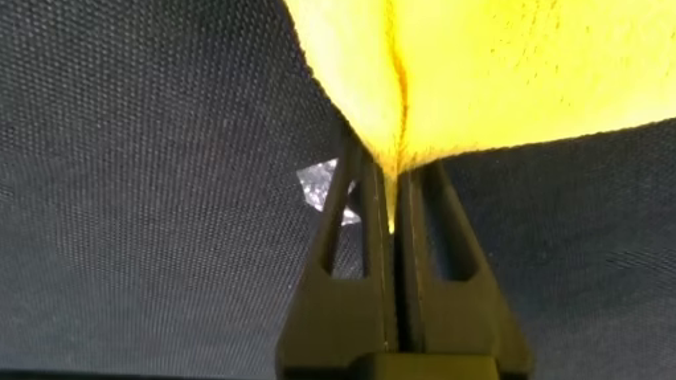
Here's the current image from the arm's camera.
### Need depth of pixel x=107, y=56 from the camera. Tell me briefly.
The depth is 0.113 meters.

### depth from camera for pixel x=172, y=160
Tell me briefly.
0.132 meters from the camera.

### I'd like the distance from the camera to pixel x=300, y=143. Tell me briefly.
Roughly 0.125 meters.

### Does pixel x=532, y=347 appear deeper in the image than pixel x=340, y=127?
Yes.

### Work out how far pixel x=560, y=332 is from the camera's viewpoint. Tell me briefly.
Maybe 0.168 meters.

